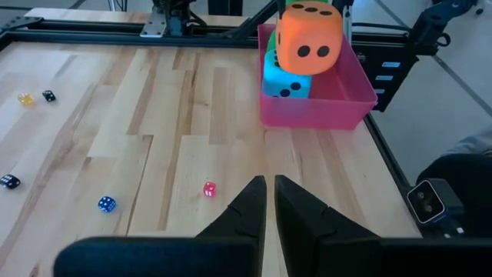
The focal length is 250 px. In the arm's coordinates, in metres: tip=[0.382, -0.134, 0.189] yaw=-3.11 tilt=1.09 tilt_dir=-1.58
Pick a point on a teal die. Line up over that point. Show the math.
Teal die: at (284, 81)
Spot straight below the gripper: below the picture
Gap right in the picture ≈ 0.058 m
Gap up in the picture ≈ 0.284 m
Picture right, in the arm's axes = (cos(yaw), sin(yaw)) = (cos(-3.11), sin(-3.11)) = (-1.000, -0.032)
Picture up, in the arm's axes = (-sin(yaw), cos(yaw)) = (0.032, -1.000)
Move = gap right · picture right + gap up · picture up = 0.058 · (-1.000, -0.032) + 0.284 · (0.032, -1.000) = (-0.049, -0.286) m
Goal = tip + move = (0.382, -0.134) + (-0.049, -0.286) = (0.333, -0.420) m
Distance to move = √((-0.049)² + (-0.286)²) = 0.290 m
Lined up to begin with (within 0.02 m)? 0.290 ≥ 0.02, so no
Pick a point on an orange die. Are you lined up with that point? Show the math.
Orange die: at (309, 38)
Spot straight below the gripper: below the picture
Gap right in the picture ≈ 0.078 m
Gap up in the picture ≈ 0.274 m
Picture right, in the arm's axes = (cos(yaw), sin(yaw)) = (cos(-3.11), sin(-3.11)) = (-1.000, -0.032)
Picture up, in the arm's axes = (-sin(yaw), cos(yaw)) = (0.032, -1.000)
Move = gap right · picture right + gap up · picture up = 0.078 · (-1.000, -0.032) + 0.274 · (0.032, -1.000) = (-0.069, -0.276) m
Goal = tip + move = (0.382, -0.134) + (-0.069, -0.276) = (0.313, -0.410) m
Distance to move = √((-0.069)² + (-0.276)²) = 0.284 m
Lined up (within 0.02 m)? 0.284 ≥ 0.02, so no
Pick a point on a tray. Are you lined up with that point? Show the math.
Tray: at (337, 108)
Spot straight below the gripper: below the picture
Gap right in the picture ≈ 0.141 m
Gap up in the picture ≈ 0.242 m
Picture right, in the arm's axes = (cos(yaw), sin(yaw)) = (cos(-3.11), sin(-3.11)) = (-1.000, -0.032)
Picture up, in the arm's axes = (-sin(yaw), cos(yaw)) = (0.032, -1.000)
Move = gap right · picture right + gap up · picture up = 0.141 · (-1.000, -0.032) + 0.242 · (0.032, -1.000) = (-0.133, -0.247) m
Goal = tip + move = (0.382, -0.134) + (-0.133, -0.247) = (0.249, -0.381) m
Distance to move = √((-0.133)² + (-0.247)²) = 0.281 m
Lined up (within 0.02 m)? 0.281 ≥ 0.02, so no
